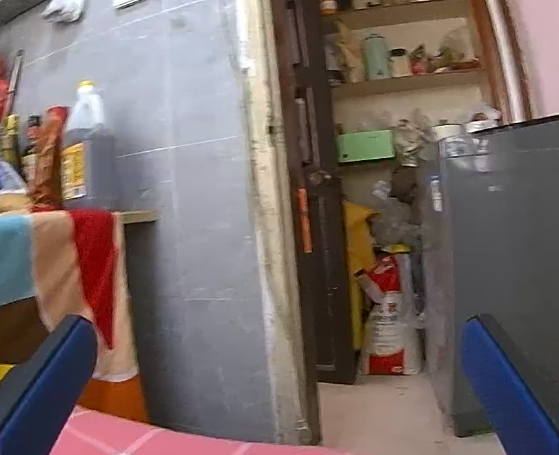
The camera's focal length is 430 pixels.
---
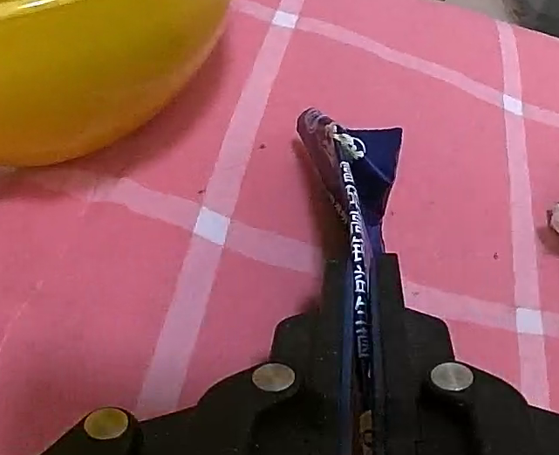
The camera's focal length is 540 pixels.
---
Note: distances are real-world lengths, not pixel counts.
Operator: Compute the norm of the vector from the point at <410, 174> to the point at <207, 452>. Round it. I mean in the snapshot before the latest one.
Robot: The distance is about 55 in.
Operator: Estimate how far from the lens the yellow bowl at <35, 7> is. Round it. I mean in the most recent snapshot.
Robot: It's about 4 in away.
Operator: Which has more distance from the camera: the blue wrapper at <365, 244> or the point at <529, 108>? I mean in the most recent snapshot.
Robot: The point at <529, 108> is further away.
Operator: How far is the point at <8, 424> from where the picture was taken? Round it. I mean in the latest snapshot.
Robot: The point at <8, 424> sits about 4 in away.
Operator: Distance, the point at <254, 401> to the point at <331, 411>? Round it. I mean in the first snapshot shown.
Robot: Roughly 27 in in a straight line.
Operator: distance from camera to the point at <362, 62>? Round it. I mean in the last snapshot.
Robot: It's about 8 in away.
